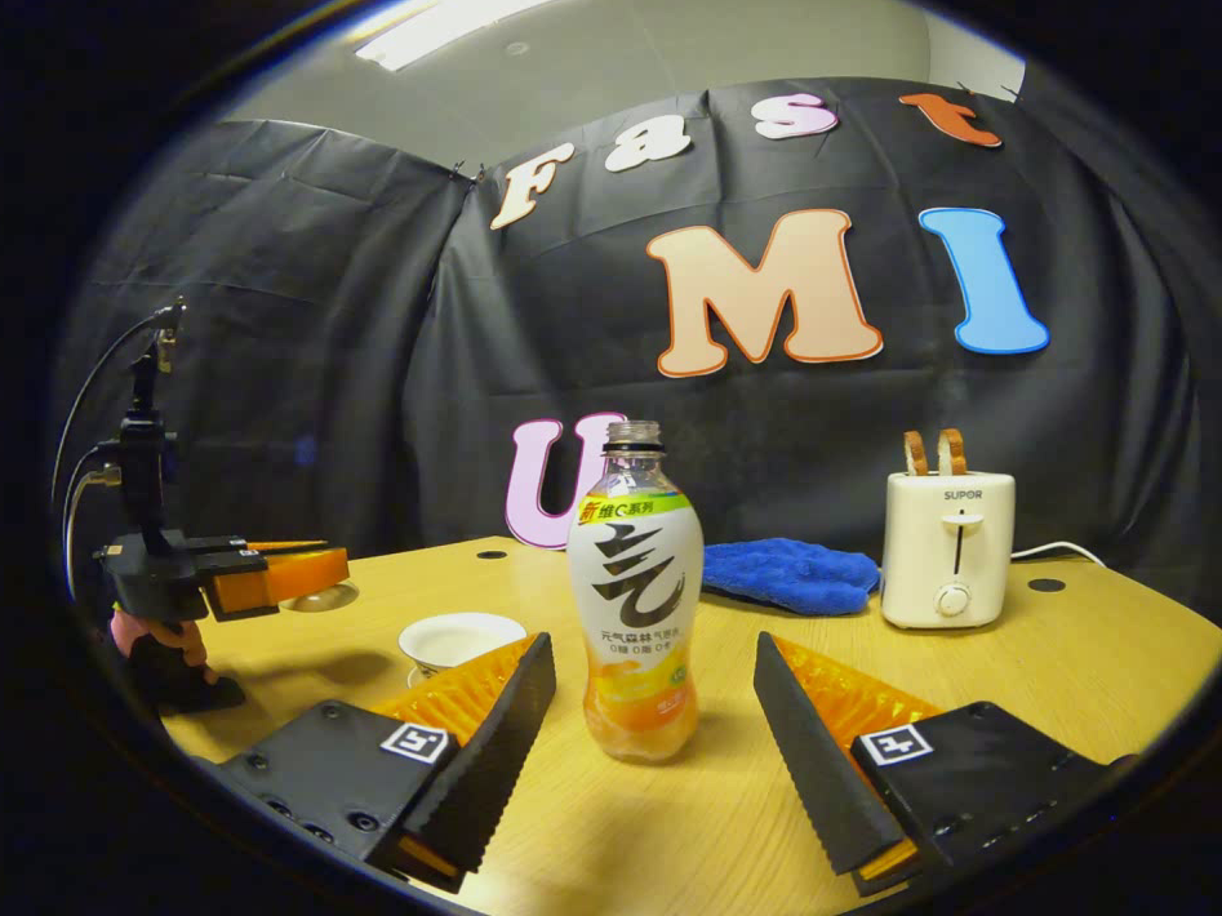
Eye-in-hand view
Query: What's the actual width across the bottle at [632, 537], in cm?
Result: 5.9cm.
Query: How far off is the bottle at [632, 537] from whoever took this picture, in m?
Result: 0.174m.
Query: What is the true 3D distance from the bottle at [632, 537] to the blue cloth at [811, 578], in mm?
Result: 374mm.
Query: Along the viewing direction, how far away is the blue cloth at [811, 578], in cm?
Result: 46.9cm.
